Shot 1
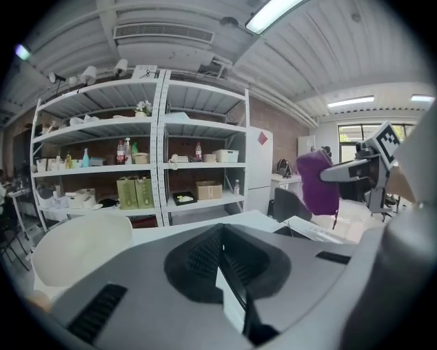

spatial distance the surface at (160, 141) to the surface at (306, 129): 460.9 cm
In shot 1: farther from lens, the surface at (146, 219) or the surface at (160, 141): The surface at (146, 219)
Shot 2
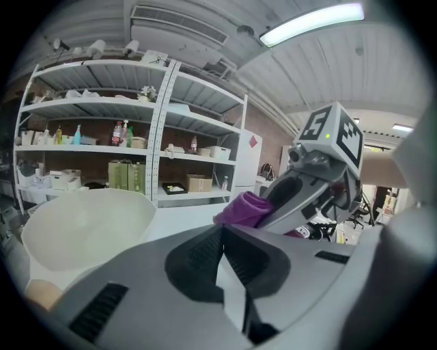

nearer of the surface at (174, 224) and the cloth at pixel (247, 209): The cloth at pixel (247, 209)
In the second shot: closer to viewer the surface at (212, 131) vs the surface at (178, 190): The surface at (178, 190)
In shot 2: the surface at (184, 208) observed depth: 41.9 cm
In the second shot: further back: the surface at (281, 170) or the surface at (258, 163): The surface at (281, 170)
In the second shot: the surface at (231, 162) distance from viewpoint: 131.1 cm
